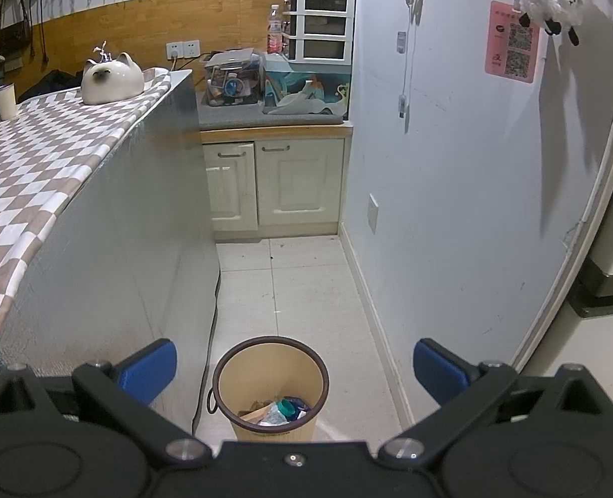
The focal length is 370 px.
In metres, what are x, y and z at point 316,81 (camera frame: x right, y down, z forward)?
(0.038, -0.619, 1.291)

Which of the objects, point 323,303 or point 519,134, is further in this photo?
point 323,303

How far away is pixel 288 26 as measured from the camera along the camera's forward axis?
3.985ft

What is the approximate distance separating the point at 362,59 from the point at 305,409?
109.6cm

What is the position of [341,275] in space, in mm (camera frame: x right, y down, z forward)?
(136, 101, 1434)

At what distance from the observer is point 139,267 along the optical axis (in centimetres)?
59.0

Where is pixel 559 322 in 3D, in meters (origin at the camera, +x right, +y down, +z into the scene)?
(0.350, 0.101, 0.423)

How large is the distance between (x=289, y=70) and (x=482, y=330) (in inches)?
43.11

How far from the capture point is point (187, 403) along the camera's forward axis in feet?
2.71

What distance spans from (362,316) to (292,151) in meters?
0.66

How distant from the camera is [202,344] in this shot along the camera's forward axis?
103.1 cm

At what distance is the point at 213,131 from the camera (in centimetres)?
128.8

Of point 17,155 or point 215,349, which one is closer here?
point 17,155

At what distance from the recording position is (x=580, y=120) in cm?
32.1

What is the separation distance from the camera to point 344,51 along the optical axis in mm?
1233

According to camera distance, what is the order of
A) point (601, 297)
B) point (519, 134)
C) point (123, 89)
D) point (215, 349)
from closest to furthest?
point (601, 297) < point (519, 134) < point (123, 89) < point (215, 349)

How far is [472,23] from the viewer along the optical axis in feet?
1.64

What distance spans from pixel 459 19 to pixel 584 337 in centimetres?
56.0

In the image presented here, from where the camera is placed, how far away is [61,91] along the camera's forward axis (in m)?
0.89

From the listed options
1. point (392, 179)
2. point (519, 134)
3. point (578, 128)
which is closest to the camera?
point (578, 128)

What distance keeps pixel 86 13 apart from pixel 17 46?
45.7 centimetres

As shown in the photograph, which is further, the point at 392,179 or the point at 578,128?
the point at 392,179

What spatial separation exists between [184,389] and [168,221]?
1.313 ft
